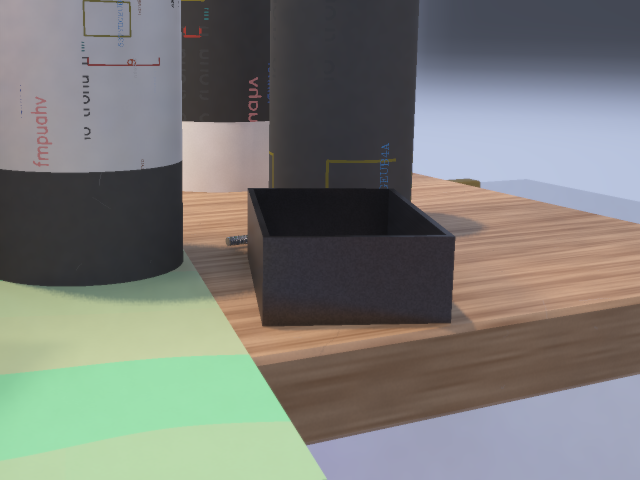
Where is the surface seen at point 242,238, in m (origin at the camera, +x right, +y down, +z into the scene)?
(-0.033, -0.001, 0.394)

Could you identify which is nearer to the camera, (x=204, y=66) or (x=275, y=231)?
(x=275, y=231)

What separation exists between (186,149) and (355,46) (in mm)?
165

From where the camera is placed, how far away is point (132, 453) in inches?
7.71

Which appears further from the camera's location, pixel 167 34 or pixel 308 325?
pixel 167 34

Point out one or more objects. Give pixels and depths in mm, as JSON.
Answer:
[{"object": "tray", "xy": [347, 264], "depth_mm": 285}]

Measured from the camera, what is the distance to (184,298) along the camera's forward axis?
314 millimetres

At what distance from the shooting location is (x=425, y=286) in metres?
0.290

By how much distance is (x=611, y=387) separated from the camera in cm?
257.3

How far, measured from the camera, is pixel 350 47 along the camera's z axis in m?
0.398

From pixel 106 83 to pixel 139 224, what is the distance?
51mm

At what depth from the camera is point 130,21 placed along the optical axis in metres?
0.316

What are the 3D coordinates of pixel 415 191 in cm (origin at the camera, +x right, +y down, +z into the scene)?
(5.7, -2.9, 55.5)

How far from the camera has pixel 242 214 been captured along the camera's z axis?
1.542 ft

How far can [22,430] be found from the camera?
0.206m

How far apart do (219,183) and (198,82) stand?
5.8cm

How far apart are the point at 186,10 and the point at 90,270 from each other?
0.235 m

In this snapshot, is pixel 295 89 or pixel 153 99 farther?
pixel 295 89
